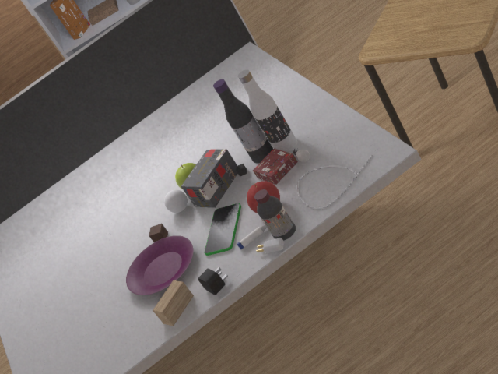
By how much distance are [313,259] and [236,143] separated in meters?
0.837

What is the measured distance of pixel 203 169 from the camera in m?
2.142

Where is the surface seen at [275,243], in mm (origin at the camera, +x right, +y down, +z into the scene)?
(57, 120, 1900)

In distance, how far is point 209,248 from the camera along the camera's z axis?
2.013 m

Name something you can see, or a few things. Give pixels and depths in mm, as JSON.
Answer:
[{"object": "plug", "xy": [271, 245], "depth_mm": 1901}, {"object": "ball", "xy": [176, 201], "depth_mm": 2152}]

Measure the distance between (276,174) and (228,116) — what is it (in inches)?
7.09

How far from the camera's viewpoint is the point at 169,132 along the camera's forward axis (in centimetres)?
249.9

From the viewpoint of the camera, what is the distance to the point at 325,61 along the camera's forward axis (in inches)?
153.66

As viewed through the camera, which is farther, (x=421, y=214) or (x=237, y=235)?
(x=421, y=214)

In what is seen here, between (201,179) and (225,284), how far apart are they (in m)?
0.314

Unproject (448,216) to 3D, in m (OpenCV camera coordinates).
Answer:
(0.641, 0.094, 2.859)

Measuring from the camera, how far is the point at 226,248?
198.6cm

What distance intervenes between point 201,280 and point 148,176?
569 millimetres

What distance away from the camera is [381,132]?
2.039 m

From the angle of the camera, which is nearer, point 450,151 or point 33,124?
point 33,124

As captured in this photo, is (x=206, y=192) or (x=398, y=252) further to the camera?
(x=398, y=252)

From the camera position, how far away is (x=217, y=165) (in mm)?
2134

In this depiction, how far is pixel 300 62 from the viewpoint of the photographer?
3999mm
